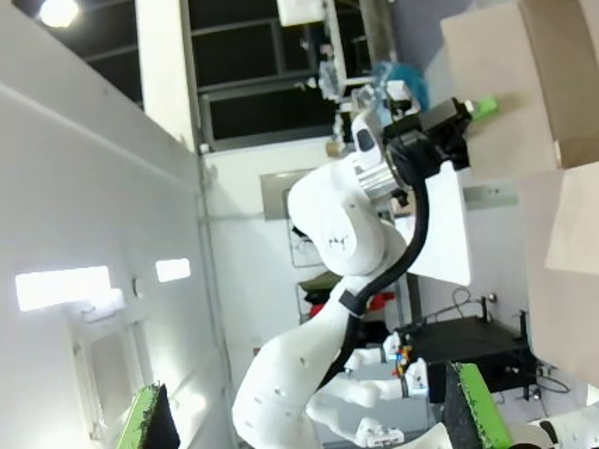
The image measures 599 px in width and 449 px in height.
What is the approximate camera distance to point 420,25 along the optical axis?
3096mm

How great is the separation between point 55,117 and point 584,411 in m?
2.294

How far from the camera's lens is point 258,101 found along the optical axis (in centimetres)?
413.9

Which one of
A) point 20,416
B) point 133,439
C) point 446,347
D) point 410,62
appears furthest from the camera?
point 410,62

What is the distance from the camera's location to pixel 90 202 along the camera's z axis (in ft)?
7.988

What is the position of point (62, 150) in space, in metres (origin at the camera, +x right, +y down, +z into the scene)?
(-1.109, -0.362, 2.203)

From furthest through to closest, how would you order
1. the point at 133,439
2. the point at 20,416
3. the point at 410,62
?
the point at 410,62 > the point at 20,416 > the point at 133,439

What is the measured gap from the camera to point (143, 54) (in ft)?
12.886

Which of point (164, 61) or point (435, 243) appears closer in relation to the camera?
point (435, 243)

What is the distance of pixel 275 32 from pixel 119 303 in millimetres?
2557

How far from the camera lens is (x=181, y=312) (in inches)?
138.52

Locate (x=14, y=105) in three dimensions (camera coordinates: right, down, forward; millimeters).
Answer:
(-1159, -506, 1826)

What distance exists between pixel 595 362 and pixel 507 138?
0.379 meters

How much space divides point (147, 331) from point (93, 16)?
274.6cm

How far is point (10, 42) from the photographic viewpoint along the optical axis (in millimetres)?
1778

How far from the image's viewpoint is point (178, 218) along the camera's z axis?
3686 mm

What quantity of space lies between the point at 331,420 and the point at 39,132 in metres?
1.922

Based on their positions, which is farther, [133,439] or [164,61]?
[164,61]

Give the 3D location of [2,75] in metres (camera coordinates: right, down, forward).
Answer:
(-1.177, -0.619, 1.735)

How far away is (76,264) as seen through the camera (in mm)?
2246

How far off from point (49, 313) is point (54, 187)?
1.858 ft

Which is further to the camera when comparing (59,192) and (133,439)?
(59,192)

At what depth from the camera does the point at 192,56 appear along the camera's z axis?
4.057 metres
